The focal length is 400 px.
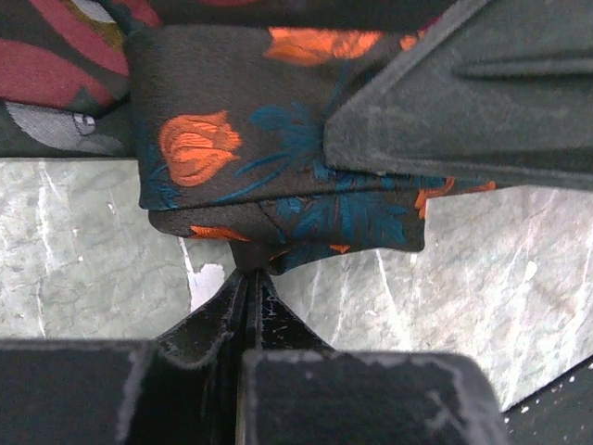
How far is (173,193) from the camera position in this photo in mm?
103

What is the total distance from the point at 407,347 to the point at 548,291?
0.099 meters

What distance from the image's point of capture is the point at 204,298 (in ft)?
0.479

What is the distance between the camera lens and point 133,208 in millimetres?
132

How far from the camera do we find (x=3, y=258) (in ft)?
0.382

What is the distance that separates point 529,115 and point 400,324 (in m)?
0.120

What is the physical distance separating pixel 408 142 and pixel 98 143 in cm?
9.2

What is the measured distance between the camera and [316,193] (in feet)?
0.345

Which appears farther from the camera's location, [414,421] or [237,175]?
[237,175]

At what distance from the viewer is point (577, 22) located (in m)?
0.084

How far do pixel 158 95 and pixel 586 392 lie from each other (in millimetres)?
297

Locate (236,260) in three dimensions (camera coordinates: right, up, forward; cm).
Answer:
(-2.0, -1.3, 13.4)

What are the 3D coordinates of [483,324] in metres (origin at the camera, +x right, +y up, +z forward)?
(0.096, -0.052, 0.212)

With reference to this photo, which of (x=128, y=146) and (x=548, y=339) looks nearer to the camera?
(x=128, y=146)

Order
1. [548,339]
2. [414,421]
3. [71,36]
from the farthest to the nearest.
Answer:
1. [548,339]
2. [71,36]
3. [414,421]

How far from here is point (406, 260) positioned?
18.5 centimetres

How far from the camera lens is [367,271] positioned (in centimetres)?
17.6
